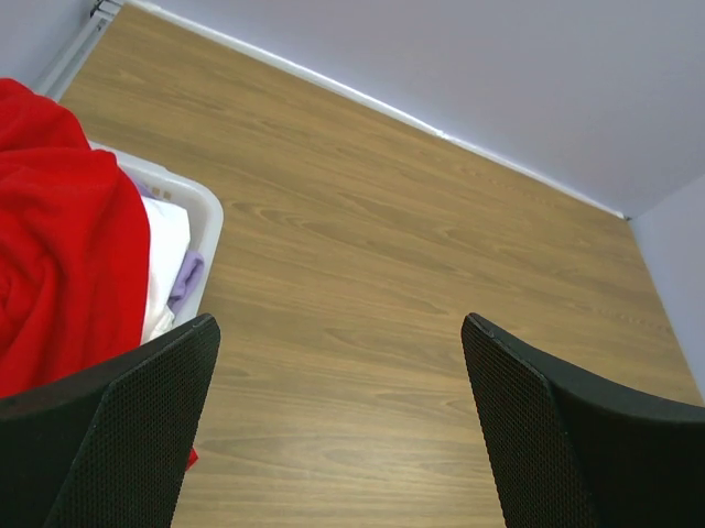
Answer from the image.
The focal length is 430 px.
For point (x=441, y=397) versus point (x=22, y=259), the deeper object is point (x=441, y=397).
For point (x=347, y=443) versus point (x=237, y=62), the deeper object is point (x=237, y=62).
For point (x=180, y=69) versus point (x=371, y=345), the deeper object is point (x=180, y=69).
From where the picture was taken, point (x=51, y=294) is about 9.6 inches away.
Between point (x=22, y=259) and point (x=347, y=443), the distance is 13.2 inches.
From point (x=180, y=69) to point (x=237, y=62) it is 3.9 inches.
